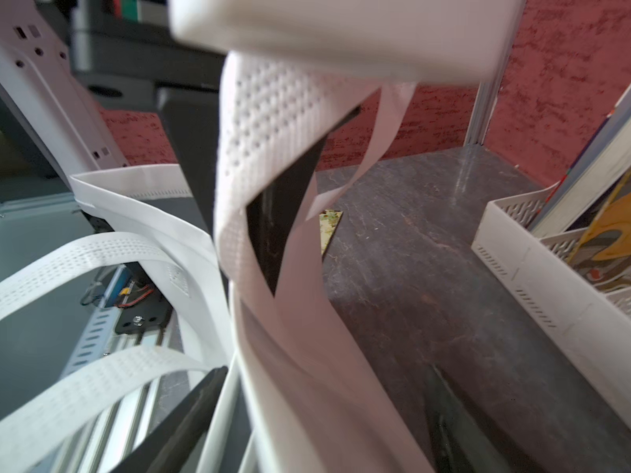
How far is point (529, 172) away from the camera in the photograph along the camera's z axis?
0.59 m

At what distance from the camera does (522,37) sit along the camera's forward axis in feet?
1.82

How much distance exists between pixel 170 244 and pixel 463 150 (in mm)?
726

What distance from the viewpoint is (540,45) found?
0.52m

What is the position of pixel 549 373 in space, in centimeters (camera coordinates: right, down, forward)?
(26.2, 14.3, 29.2)

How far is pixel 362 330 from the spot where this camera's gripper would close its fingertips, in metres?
0.27

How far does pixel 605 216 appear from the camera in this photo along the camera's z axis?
0.26 meters

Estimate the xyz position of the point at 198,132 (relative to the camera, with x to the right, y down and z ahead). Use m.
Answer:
(-0.034, -0.029, 0.078)

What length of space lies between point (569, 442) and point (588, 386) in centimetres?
6.7

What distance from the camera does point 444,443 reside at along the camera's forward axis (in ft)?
0.27

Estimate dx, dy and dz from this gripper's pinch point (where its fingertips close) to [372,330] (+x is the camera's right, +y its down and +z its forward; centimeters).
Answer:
(7.2, 6.5, 25.3)

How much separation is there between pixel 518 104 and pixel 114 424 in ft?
2.90

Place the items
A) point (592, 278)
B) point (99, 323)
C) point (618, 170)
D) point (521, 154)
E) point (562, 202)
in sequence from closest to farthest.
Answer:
point (618, 170) → point (592, 278) → point (562, 202) → point (99, 323) → point (521, 154)

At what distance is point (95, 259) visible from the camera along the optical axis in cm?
15.6

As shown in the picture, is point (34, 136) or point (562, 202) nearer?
point (34, 136)

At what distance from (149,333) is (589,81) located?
813 mm

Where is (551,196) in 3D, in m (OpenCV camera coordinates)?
(0.328, -0.052, 0.357)

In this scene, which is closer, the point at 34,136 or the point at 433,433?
the point at 433,433

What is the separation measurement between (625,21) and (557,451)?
574 millimetres

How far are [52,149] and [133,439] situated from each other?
292mm

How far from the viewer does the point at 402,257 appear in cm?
43.3

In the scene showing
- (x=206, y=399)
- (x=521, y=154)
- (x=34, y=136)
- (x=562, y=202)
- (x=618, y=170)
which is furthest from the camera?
(x=521, y=154)

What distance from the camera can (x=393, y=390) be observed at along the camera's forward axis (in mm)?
296

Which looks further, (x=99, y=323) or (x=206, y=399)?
(x=99, y=323)

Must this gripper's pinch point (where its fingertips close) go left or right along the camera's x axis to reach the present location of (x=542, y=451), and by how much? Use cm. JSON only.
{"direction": "right", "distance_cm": 21.1}

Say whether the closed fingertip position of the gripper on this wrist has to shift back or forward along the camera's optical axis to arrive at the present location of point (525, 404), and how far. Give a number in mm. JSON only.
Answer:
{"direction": "forward", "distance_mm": 178}

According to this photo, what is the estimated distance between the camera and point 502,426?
0.865 ft
